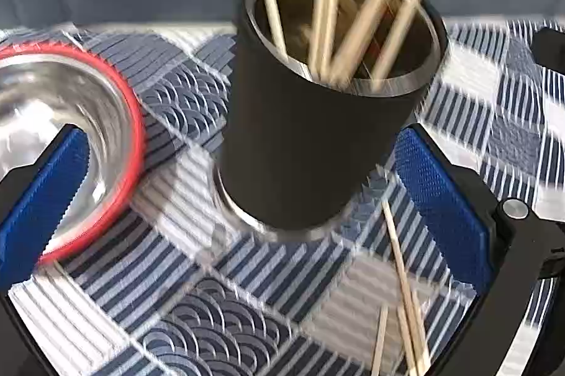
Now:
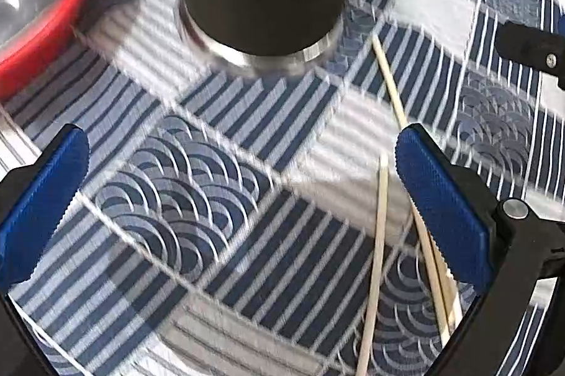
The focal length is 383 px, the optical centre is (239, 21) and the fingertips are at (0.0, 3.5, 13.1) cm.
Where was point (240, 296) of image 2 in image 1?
out of view
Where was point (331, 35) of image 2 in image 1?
[347, 206]
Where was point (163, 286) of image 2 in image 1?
out of view
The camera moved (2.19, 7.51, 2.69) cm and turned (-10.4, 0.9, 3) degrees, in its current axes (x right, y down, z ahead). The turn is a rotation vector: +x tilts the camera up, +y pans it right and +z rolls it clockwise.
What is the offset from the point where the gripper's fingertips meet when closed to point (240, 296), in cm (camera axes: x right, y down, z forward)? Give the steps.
Match in image 1: out of view, so can't triangulate
Depth ~ 15.1 cm
Right of the camera ~ 0.1 cm
Down from the camera ~ 13.4 cm
Offset = (right, down, depth) - fingertips = (0.1, 13.4, 15.1) - (0.0, 3.5, 13.1) = (0.1, 9.9, 2.0) cm
Is that point where the fingertips would close? no
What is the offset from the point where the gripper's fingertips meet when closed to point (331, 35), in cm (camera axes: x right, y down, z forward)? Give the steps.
Match in image 1: (347, 206)
Lens distortion: too large to triangulate
Depth ~ 24.3 cm
Right of the camera ~ 6.0 cm
Down from the camera ~ 0.9 cm
Offset = (right, down, depth) - fingertips = (6.0, 0.9, 24.3) - (0.0, 3.5, 13.1) = (6.0, -2.6, 11.2) cm
Is that point where the fingertips would close? no
